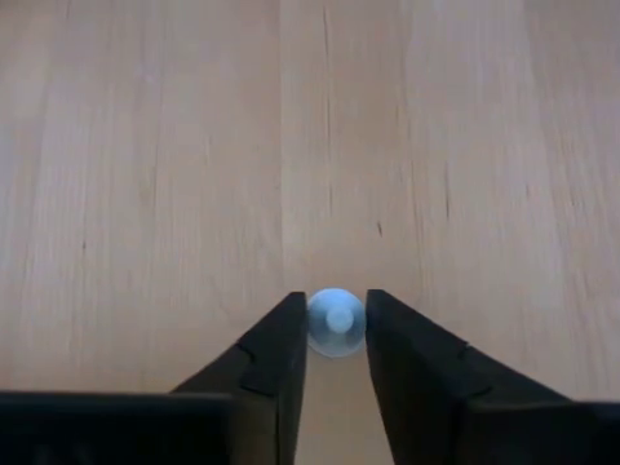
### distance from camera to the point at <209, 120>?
~160 mm

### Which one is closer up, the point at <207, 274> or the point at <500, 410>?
the point at <500, 410>

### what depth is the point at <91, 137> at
~158 mm

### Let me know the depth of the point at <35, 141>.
~158 mm

